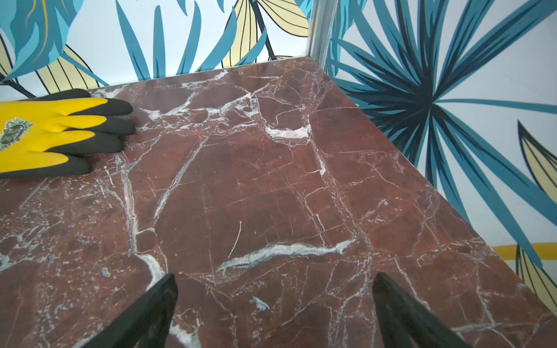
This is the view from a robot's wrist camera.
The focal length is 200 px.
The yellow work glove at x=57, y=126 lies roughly 31.1 centimetres from the fingertips.
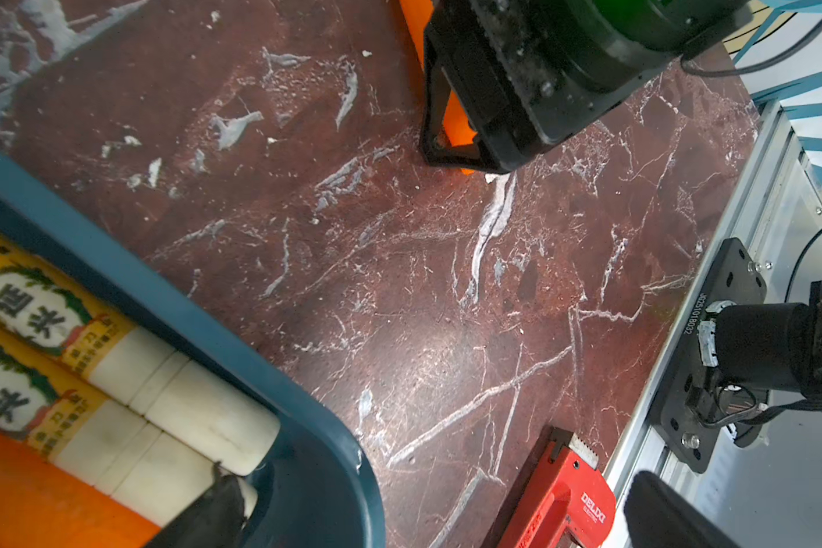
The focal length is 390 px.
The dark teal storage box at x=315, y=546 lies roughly 8.1 centimetres from the fingertips.
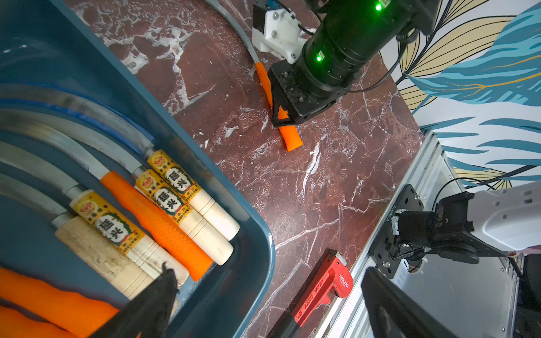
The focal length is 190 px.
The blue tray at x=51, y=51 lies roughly 29.5 centimetres from the fingertips.
